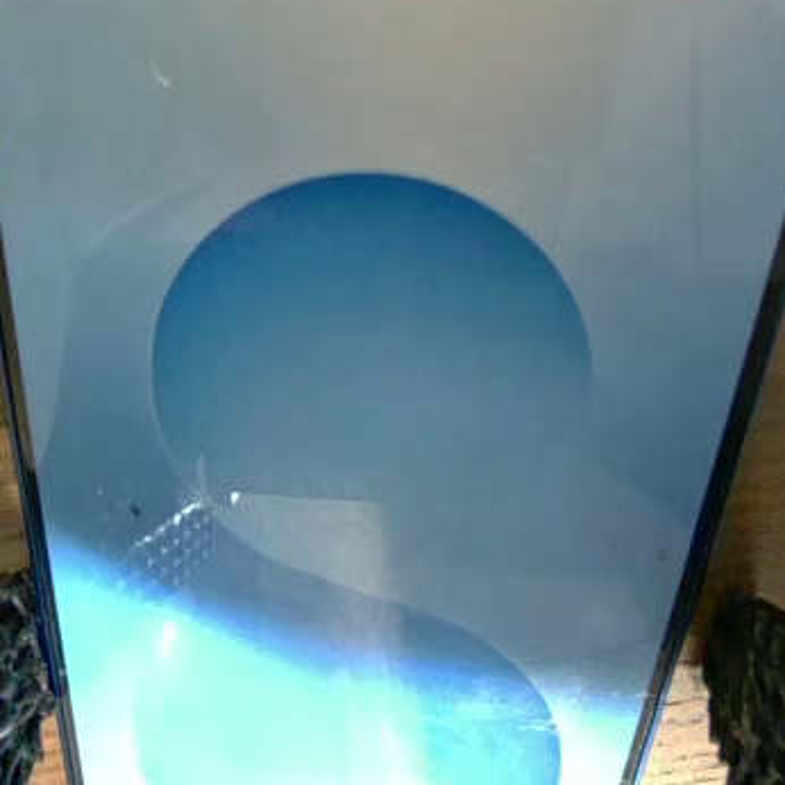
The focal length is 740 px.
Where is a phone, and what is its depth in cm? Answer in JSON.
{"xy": [393, 205], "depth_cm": 7.3}
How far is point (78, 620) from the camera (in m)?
0.093
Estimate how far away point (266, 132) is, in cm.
7.0
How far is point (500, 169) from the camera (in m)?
0.071
